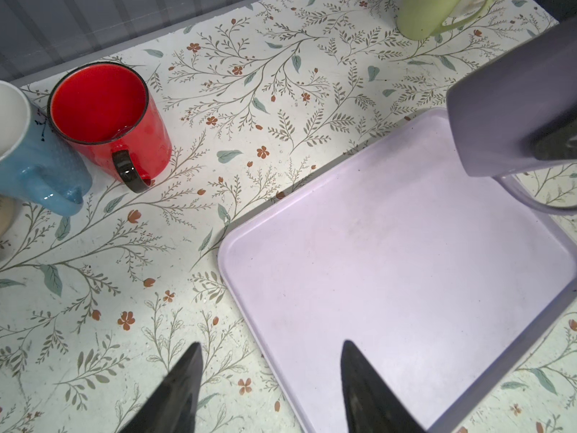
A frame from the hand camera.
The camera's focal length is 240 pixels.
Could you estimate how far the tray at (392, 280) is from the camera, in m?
I'd estimate 0.287 m.
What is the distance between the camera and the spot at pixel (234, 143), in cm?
31.6 cm from the camera.
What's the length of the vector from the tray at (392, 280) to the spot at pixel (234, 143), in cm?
Around 24.9 cm.
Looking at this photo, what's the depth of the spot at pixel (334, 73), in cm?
It's roughly 37.4 cm from the lens.
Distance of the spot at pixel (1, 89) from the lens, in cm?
Around 18.9 cm.
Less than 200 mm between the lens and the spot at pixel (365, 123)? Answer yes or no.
no
